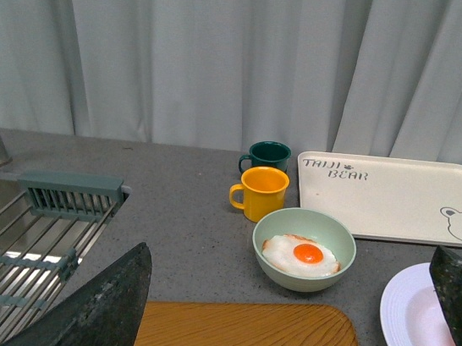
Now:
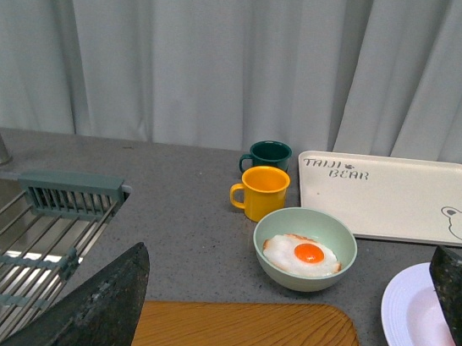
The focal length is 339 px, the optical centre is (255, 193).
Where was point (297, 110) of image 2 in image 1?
[296, 110]
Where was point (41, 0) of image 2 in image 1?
[41, 1]
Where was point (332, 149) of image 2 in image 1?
[331, 149]
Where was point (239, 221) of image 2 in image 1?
[239, 221]
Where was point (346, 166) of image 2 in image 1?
[345, 166]
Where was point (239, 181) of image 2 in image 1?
[239, 181]
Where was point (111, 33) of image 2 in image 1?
[110, 34]
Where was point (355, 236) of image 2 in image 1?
[354, 236]
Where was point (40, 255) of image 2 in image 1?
[39, 256]
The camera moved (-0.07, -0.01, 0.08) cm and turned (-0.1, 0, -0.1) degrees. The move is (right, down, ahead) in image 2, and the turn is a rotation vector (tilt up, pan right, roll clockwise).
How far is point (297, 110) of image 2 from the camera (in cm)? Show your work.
In image 1: (296, 110)
Lens distortion: small
Without the rotation = (296, 110) rotated by (0.1, 0, 0.1) degrees = (296, 109)
Parallax in x = 296 - 297 = -1 px, too small to triangulate
Depth by eye ≈ 69.8 cm
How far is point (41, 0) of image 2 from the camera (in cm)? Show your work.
In image 1: (41, 1)
Lens distortion: small
Without the rotation = (41, 1) rotated by (0.1, 0, 0.1) degrees = (41, 0)
Parallax in x = 41 - 41 = 0 px, too small to triangulate
Depth by eye ≈ 63.6 cm
